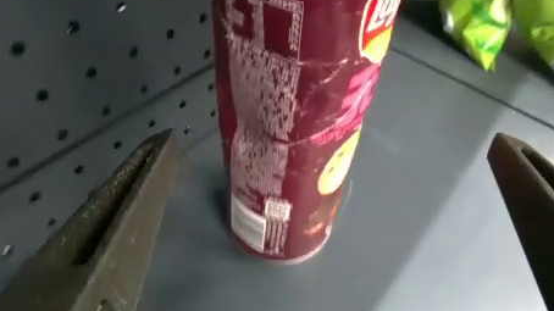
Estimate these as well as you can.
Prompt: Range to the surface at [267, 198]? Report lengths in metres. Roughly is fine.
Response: Looks like 0.18 m.

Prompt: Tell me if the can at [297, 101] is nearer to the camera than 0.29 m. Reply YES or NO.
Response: YES

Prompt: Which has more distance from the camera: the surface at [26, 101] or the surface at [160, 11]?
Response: The surface at [160, 11] sits farther back.

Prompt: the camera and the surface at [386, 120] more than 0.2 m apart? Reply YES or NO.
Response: YES

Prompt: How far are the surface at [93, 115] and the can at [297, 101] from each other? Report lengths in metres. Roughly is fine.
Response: About 0.12 m.

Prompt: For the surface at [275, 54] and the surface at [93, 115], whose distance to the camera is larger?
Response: The farther one is the surface at [93, 115].

